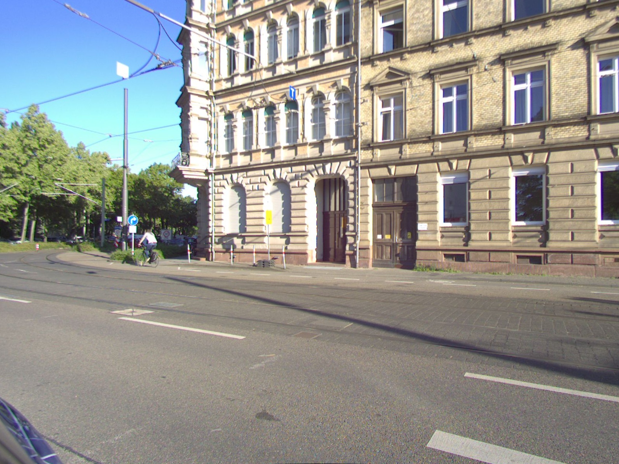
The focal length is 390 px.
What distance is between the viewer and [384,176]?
54.4 ft

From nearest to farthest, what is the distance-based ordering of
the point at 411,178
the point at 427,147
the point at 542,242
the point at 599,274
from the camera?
1. the point at 599,274
2. the point at 542,242
3. the point at 427,147
4. the point at 411,178

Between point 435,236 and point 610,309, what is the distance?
26.5 ft

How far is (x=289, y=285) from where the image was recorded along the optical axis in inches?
489

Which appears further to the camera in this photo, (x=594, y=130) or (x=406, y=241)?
(x=406, y=241)

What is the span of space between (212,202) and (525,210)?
1626 cm

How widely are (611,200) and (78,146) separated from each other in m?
79.2

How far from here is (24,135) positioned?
50.0 metres

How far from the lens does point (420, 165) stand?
51.6 ft

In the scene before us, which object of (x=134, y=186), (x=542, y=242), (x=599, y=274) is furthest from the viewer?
(x=134, y=186)

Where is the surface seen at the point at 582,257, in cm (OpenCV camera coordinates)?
(927, 85, 1282)

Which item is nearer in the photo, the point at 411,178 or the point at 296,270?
the point at 296,270

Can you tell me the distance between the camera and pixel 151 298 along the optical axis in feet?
31.3

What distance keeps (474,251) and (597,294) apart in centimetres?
530

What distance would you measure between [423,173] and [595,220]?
6145 millimetres

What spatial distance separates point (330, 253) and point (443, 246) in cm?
592

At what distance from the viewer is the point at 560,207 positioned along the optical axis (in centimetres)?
1319

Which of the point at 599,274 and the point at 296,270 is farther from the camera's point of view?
the point at 296,270

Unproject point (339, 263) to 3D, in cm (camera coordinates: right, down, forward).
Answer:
(142, 147, 1836)

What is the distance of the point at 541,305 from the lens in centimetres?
807

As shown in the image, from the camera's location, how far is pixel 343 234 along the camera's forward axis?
1876cm

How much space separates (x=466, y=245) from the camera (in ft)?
48.8

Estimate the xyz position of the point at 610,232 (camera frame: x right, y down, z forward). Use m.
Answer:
(10.05, 0.03, 12.53)
